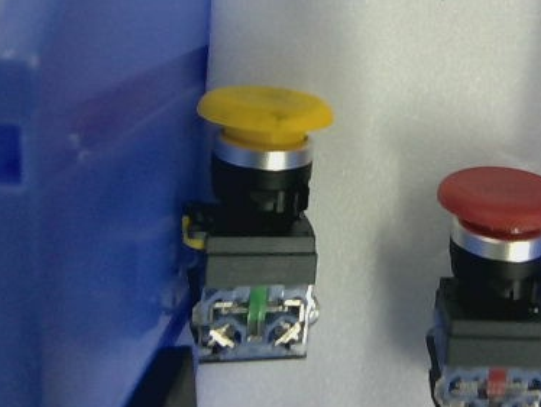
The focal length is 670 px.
how should u move the fingers to reach the red button (side, height, depth)
[A] right: 3.2 centimeters, down: 3.0 centimeters and forward: 4.0 centimeters
[B] left: 3.2 centimeters, up: 3.0 centimeters and forward: 4.0 centimeters
[C] left: 3.2 centimeters, down: 3.0 centimeters and forward: 4.0 centimeters
[D] right: 3.2 centimeters, up: 3.0 centimeters and forward: 4.0 centimeters
Answer:
D
